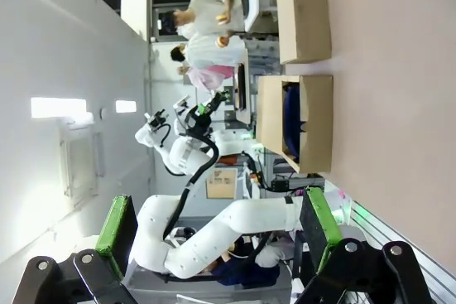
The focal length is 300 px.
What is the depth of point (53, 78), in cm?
259.8
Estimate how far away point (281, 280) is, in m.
3.069
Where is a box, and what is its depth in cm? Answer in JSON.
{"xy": [316, 89], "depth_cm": 68.0}
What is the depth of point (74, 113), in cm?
300.2
